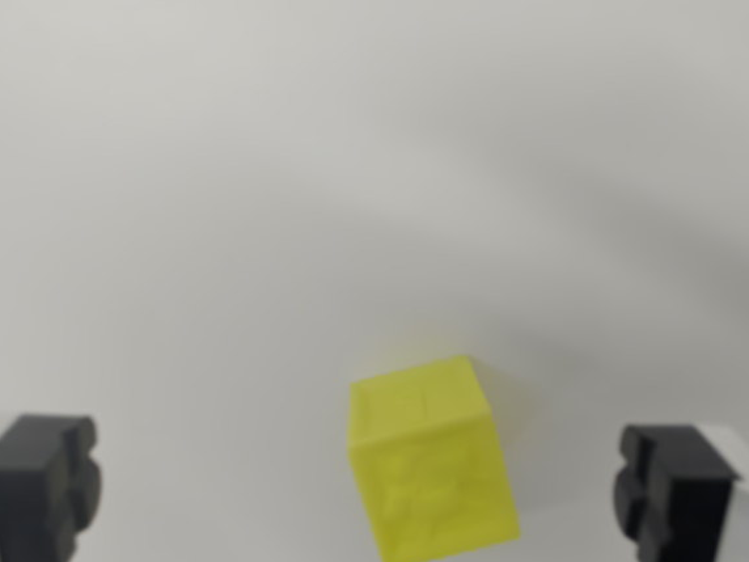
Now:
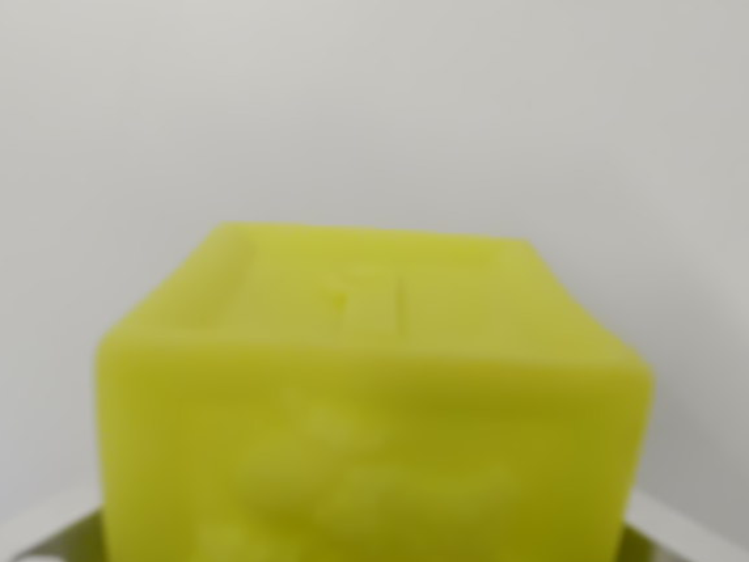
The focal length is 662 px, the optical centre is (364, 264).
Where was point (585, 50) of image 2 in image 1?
[651, 205]
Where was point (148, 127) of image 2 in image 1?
[172, 451]
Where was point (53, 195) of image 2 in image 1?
[94, 553]
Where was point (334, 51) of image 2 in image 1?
[352, 304]
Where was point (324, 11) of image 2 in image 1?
[326, 266]
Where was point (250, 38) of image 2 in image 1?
[253, 322]
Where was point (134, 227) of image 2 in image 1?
[192, 557]
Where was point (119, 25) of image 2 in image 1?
[104, 358]
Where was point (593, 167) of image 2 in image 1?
[705, 328]
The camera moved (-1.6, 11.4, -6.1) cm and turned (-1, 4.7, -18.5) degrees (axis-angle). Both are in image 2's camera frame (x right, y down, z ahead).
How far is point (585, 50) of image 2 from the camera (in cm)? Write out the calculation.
Match in image 1: (651, 205)
Lens distortion: small
With the camera's turn undone = (651, 205) rotated by (1, -4.7, 18.5) degrees = (595, 278)
Disparity in y = 278 − 50 = 228 px
Pixels from centre = 278 − 264 = 14 px
Depth = (focal length × move down − pixels from centre × move ahead) / disparity = (662 × 11.4 − 14 × (-6.1)) / 228 = (7546.8 − (-85.4)) / 228 = 7632.2 / 228 = 33.5 cm
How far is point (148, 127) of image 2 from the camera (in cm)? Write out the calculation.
Match in image 1: (172, 451)
Lens distortion: small
With the camera's turn undone = (172, 451) rotated by (1, -4.7, 18.5) degrees = (64, 363)
Disparity in y = 363 − 127 = 236 px
Pixels from centre = 363 − 264 = 99 px
Depth = (focal length × move down − pixels from centre × move ahead) / disparity = (662 × 11.4 − 99 × (-6.1)) / 236 = (7546.8 − (-603.9)) / 236 = 8150.7 / 236 = 34.5 cm
